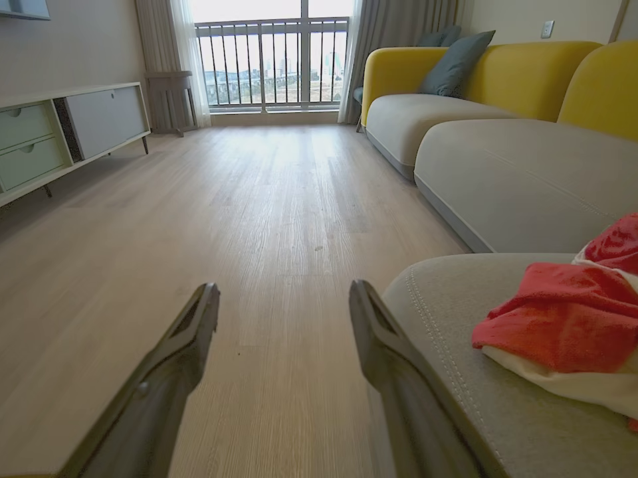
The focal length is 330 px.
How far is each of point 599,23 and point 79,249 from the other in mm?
2570

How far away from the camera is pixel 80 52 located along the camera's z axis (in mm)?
2121

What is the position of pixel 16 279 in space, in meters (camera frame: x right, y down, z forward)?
(-1.024, 0.137, 0.988)

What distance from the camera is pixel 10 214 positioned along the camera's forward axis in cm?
145.1

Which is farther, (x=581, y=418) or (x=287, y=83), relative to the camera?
(x=287, y=83)

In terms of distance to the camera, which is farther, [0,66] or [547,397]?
[0,66]

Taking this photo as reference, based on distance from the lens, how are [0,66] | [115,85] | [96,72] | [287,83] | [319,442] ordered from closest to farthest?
[319,442] → [0,66] → [115,85] → [96,72] → [287,83]

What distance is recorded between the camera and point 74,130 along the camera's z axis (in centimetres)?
155.5

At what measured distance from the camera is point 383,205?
5.062ft

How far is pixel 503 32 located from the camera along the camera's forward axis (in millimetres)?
2428

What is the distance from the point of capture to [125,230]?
4.287 feet

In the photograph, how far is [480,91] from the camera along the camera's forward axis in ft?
6.761

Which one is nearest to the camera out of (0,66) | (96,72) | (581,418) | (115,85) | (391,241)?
(581,418)

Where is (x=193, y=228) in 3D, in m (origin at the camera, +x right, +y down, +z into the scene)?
(-0.528, -0.042, 1.336)

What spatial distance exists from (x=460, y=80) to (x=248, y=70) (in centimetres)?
229.5

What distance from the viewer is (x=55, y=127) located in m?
1.455

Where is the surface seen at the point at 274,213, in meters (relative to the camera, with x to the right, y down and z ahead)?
(-0.205, -0.115, 1.480)

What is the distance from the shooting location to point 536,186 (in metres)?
0.826

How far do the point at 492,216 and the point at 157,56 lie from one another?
3356 mm

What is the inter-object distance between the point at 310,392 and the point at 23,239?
4.511 ft

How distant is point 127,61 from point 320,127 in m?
1.898

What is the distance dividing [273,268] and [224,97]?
10.537 feet

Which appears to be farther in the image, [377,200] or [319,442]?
[377,200]
